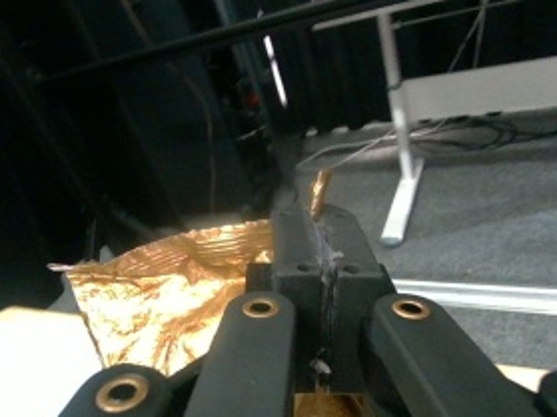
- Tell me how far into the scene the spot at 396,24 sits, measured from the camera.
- about 1.39 meters
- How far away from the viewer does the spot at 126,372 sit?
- about 0.06 meters
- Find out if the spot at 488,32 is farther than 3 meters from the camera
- nope
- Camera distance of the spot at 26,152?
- about 1.41 meters
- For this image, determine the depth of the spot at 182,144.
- about 1.45 meters
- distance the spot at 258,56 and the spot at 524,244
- about 1.01 meters
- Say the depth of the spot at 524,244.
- about 1.27 meters
